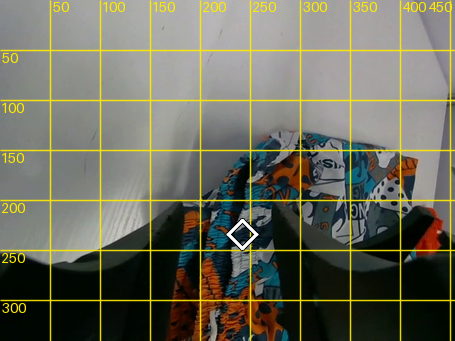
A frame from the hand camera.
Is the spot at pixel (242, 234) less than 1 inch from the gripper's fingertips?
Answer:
no
